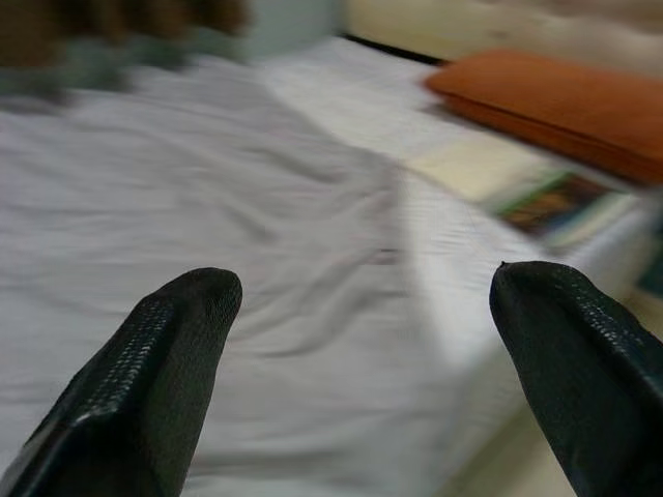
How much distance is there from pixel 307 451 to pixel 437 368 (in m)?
0.140

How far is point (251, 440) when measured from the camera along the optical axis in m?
0.286

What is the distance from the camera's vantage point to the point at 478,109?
784mm

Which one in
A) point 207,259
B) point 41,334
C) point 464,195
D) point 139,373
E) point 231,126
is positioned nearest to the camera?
point 139,373

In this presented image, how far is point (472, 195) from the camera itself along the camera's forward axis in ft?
2.049

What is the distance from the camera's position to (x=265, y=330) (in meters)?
0.387

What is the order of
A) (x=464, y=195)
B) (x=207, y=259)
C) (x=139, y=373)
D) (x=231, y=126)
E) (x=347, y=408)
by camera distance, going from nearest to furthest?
(x=139, y=373)
(x=347, y=408)
(x=207, y=259)
(x=464, y=195)
(x=231, y=126)

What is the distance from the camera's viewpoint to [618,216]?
603mm

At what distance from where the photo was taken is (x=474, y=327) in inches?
17.69

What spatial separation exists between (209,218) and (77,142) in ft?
1.331

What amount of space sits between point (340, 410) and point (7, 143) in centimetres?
80.4

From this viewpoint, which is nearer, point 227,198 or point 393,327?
point 393,327

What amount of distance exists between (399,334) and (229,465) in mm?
170

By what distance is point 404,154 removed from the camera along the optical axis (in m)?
0.743

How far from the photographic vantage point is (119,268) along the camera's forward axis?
0.493m

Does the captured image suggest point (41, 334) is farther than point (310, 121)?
No

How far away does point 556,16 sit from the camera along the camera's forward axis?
832mm

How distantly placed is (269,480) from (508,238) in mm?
425

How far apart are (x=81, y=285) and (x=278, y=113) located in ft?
1.620

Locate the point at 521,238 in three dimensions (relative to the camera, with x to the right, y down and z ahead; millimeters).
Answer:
(251, -11, 556)

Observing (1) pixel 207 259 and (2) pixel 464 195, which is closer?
(1) pixel 207 259

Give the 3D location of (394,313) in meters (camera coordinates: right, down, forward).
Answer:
(0.054, 0.060, 0.380)

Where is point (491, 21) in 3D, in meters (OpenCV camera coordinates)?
(0.348, -0.500, 0.912)
